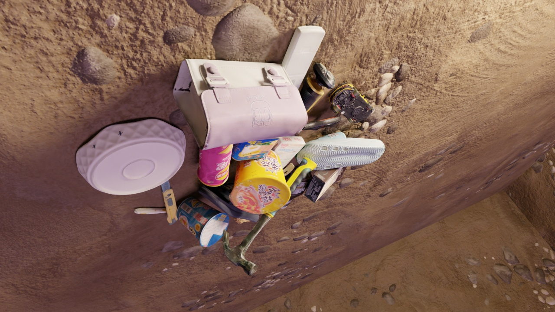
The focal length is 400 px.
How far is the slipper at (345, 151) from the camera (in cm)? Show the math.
Edge pixels: (296, 156), (384, 145)
Real span parallel to the image plane ≈ 24.2 cm
Apparent span = √((384 − 296)² + (156 − 145)²) = 89 px
Depth = focal length × real span ÷ apparent span = 400 × 24.2 ÷ 89 = 108.8 cm
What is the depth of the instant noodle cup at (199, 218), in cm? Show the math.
Edge pixels: (176, 210), (222, 233)
Real span parallel to the image plane ≈ 13.0 cm
Apparent span = √((222 − 176)² + (233 − 210)²) = 51 px
Depth = focal length × real span ÷ apparent span = 400 × 13.0 ÷ 51 = 102.0 cm
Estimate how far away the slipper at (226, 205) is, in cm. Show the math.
Edge pixels: (204, 185), (253, 221)
Real span parallel to the image plane ≈ 16.1 cm
Apparent span = √((253 − 204)² + (221 − 185)²) = 61 px
Depth = focal length × real span ÷ apparent span = 400 × 16.1 ÷ 61 = 105.6 cm
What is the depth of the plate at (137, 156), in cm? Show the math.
Edge pixels: (76, 165), (186, 146)
Real span parallel to the image plane ≈ 21.5 cm
Apparent span = √((186 − 76)² + (165 − 146)²) = 112 px
Depth = focal length × real span ÷ apparent span = 400 × 21.5 ÷ 112 = 76.8 cm
